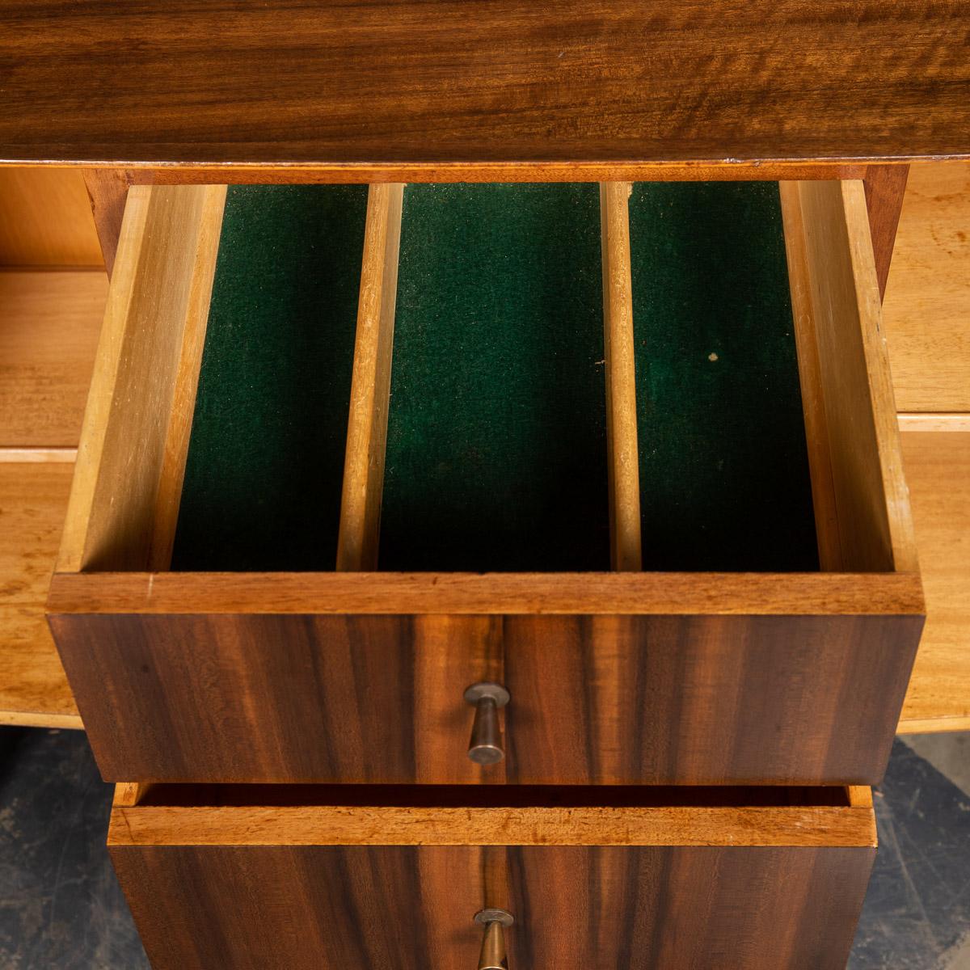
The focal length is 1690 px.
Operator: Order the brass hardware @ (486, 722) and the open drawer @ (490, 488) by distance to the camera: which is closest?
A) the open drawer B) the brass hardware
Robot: B
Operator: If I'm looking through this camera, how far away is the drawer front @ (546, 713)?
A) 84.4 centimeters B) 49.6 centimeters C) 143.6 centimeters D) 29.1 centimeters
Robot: A
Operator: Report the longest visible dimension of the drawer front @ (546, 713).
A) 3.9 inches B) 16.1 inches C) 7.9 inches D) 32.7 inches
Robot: B
